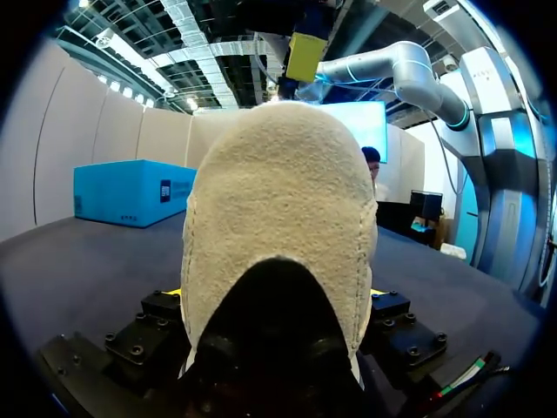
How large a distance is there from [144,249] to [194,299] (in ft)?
0.737

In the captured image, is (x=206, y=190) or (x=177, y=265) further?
(x=177, y=265)

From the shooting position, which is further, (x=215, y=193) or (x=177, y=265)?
(x=177, y=265)

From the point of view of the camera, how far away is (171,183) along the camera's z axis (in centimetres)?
42.9

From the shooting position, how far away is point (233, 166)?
6.9 centimetres

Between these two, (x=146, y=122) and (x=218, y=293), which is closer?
(x=218, y=293)

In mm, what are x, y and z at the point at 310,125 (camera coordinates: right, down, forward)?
(13, -35, 68)

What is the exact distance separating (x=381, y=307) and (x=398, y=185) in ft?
8.403

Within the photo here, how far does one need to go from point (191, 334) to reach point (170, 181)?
0.456 meters

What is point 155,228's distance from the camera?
0.322 meters

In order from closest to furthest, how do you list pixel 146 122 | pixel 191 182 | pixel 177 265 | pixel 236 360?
pixel 236 360 < pixel 177 265 < pixel 191 182 < pixel 146 122

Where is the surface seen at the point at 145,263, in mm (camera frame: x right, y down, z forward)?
(-163, 62, 180)

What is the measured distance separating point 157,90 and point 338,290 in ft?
22.152

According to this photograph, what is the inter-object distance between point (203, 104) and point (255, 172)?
6.852 meters

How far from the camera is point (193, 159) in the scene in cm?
241.2

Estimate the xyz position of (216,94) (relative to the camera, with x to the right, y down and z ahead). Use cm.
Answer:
(-185.3, -361.0, 455.1)

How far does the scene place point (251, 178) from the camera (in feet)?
0.220

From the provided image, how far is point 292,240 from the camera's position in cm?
6.4

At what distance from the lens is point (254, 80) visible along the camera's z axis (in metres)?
4.328

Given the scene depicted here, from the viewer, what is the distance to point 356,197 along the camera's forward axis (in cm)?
6.9

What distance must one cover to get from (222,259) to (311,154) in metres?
0.051

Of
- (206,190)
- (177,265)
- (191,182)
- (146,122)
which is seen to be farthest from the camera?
(146,122)

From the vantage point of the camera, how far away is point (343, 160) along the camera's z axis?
69 mm
